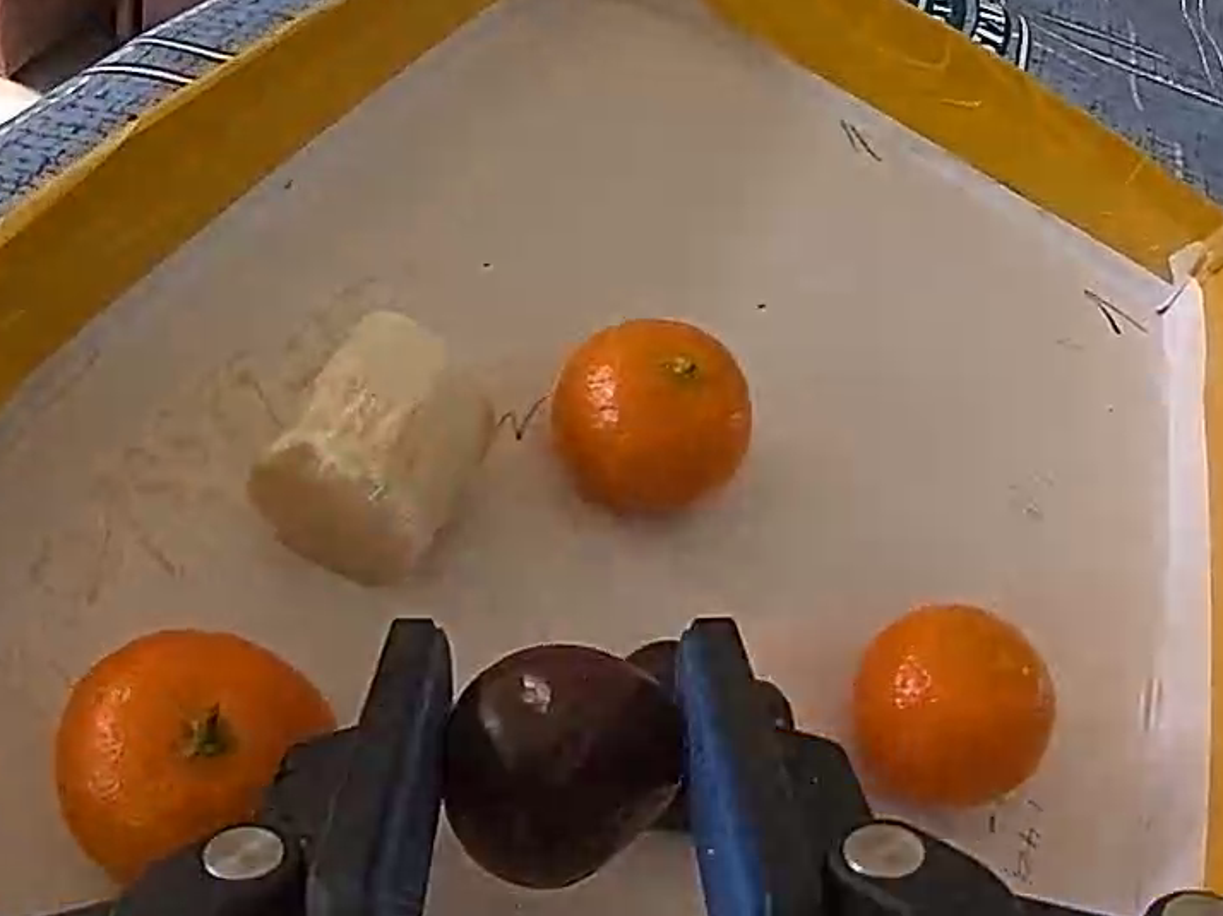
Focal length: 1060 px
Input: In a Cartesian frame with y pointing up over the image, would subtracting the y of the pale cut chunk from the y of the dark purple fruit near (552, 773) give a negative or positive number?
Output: negative
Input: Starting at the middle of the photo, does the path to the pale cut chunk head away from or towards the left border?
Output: towards
